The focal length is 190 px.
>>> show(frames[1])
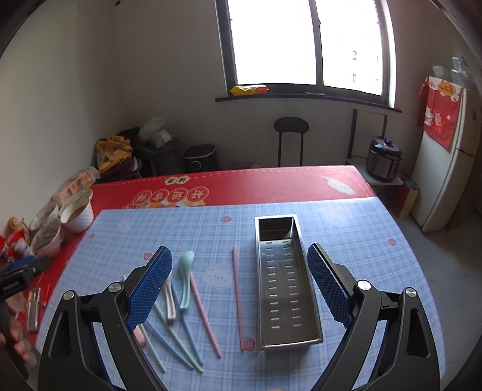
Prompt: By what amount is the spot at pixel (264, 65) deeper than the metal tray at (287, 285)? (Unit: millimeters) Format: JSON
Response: {"estimate_mm": 797}

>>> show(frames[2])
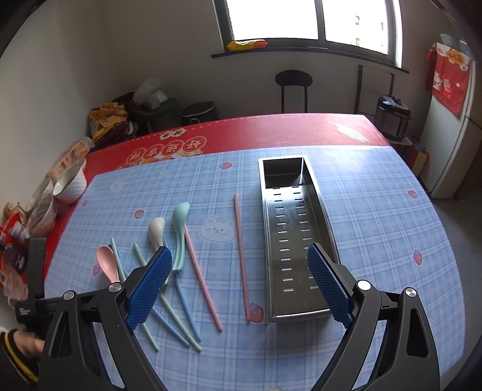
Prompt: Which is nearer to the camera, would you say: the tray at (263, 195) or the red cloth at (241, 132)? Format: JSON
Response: {"estimate": "tray"}

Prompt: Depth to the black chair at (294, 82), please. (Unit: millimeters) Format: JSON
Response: {"estimate_mm": 983}

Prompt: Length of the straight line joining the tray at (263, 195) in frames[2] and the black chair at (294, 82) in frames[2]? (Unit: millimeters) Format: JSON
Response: {"estimate_mm": 1069}

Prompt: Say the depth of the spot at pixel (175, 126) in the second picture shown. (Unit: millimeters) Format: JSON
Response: {"estimate_mm": 1285}

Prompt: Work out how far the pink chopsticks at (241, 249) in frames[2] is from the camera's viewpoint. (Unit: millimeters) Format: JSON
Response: {"estimate_mm": 278}

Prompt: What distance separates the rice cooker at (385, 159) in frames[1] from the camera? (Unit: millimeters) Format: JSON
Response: {"estimate_mm": 928}

